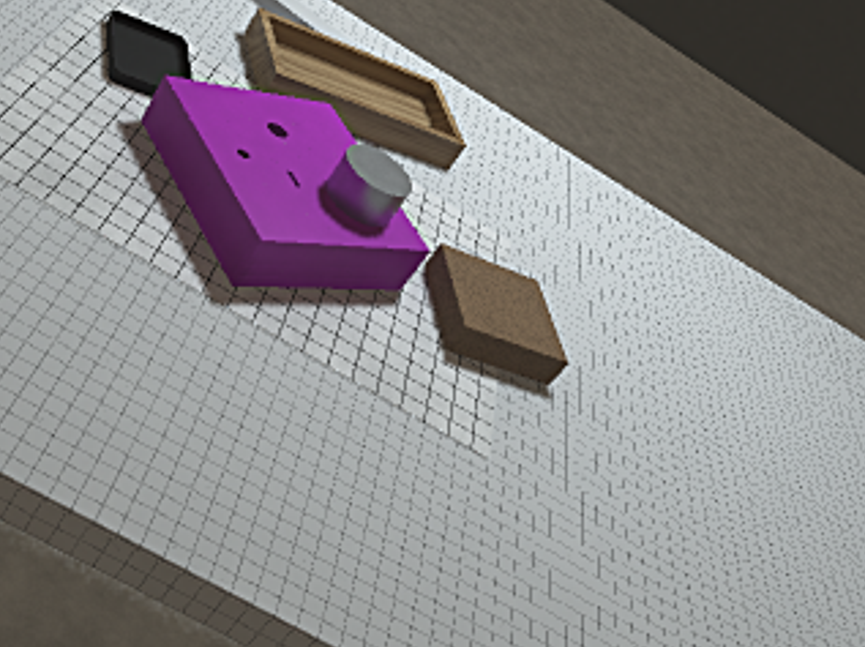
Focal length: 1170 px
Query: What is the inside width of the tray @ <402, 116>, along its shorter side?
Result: 8.8 centimetres
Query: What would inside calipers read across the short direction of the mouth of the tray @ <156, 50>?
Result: 6.1 centimetres
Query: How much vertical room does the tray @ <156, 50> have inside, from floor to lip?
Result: 0.9 centimetres
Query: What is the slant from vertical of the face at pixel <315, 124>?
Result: 90 degrees
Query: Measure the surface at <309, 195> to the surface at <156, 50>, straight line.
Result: 21.2 centimetres
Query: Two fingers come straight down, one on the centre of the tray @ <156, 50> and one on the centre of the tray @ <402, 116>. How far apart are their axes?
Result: 20.9 centimetres
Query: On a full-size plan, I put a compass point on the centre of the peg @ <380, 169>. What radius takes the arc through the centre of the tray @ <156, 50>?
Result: 20.5 centimetres
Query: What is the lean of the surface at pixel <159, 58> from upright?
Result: 90 degrees
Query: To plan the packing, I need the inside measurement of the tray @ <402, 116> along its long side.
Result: 17.9 centimetres
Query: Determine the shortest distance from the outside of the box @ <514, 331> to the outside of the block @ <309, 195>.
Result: 2.8 centimetres
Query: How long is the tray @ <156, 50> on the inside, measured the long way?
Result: 8.6 centimetres
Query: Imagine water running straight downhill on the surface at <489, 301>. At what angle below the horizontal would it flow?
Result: 0 degrees
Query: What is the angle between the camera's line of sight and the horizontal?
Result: 31 degrees
